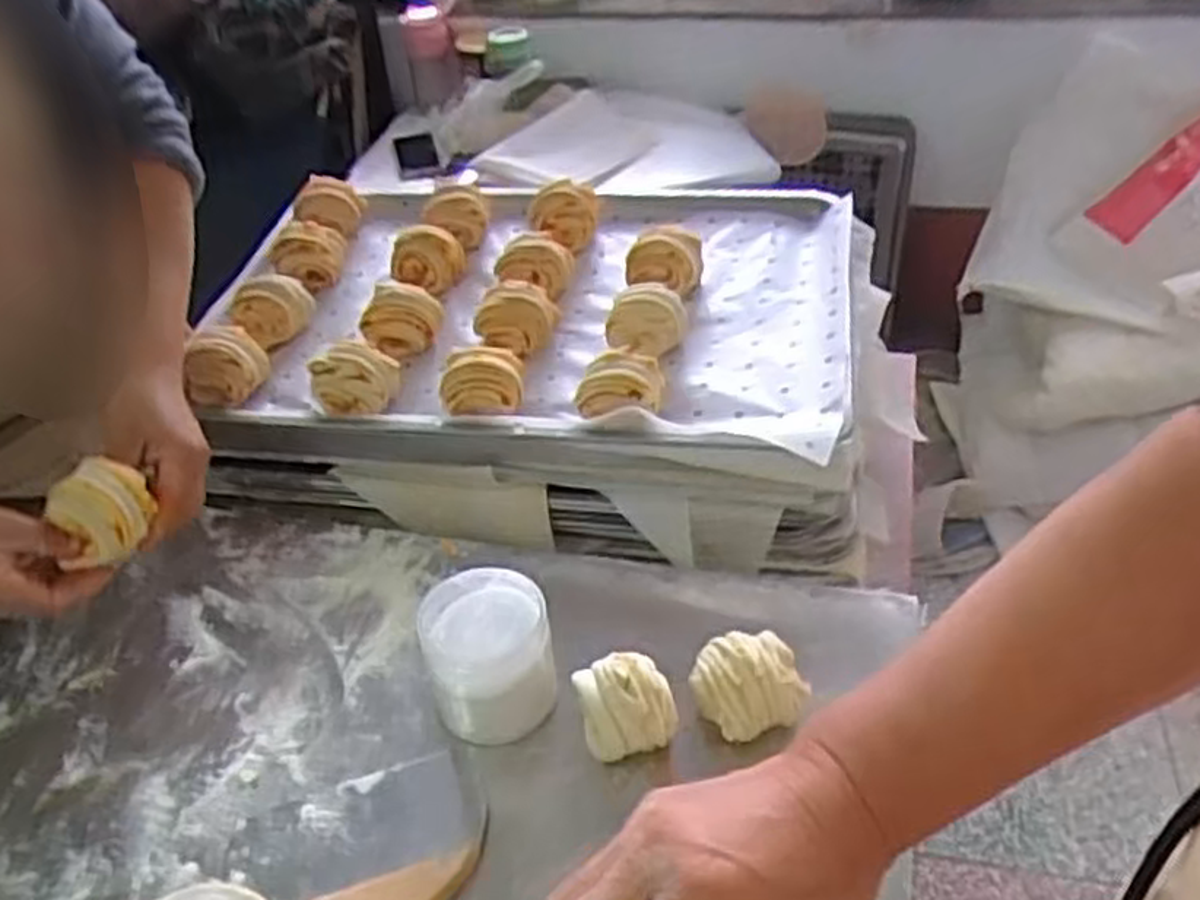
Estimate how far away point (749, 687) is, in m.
0.671
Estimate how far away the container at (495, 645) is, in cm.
71.0
